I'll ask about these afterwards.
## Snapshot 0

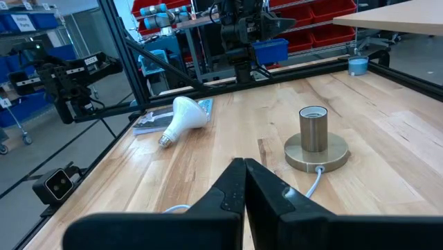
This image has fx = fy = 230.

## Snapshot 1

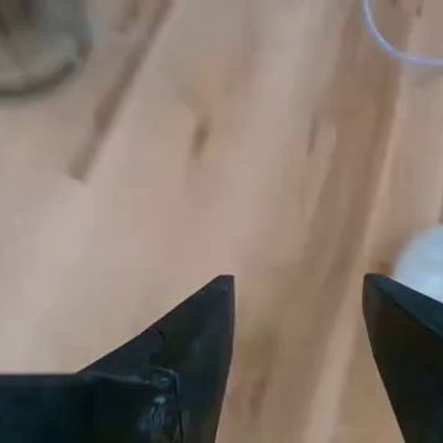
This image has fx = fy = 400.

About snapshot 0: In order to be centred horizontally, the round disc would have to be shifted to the left.
